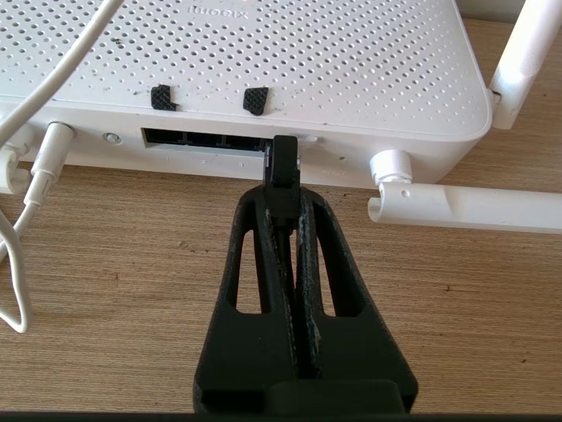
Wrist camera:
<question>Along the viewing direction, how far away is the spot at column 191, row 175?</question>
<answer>about 159 mm</answer>
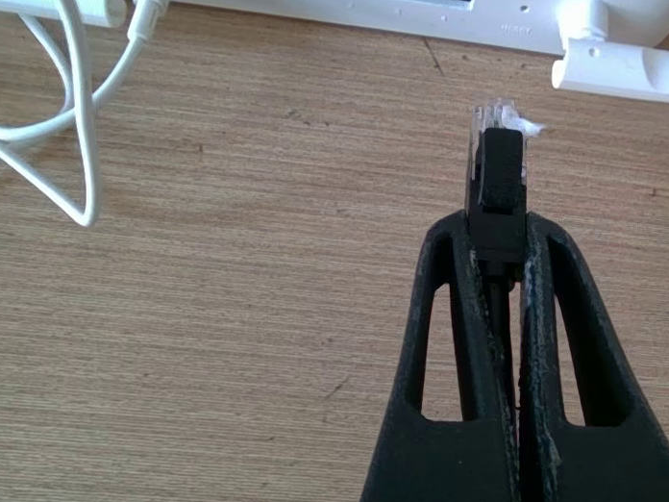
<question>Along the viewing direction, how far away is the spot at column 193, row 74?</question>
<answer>about 189 mm</answer>
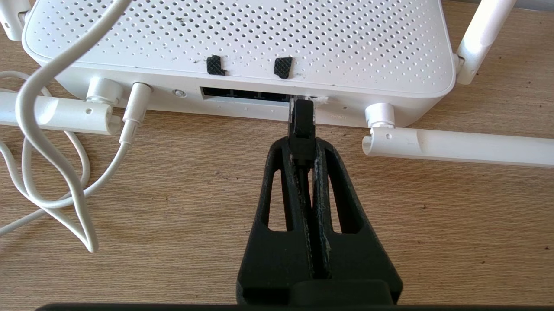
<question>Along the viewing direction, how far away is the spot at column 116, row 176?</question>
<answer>about 138 mm</answer>
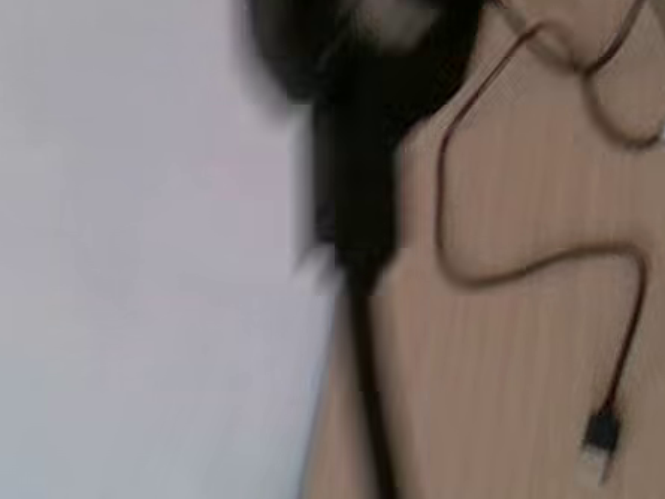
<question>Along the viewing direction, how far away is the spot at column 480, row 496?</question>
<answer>about 461 mm</answer>
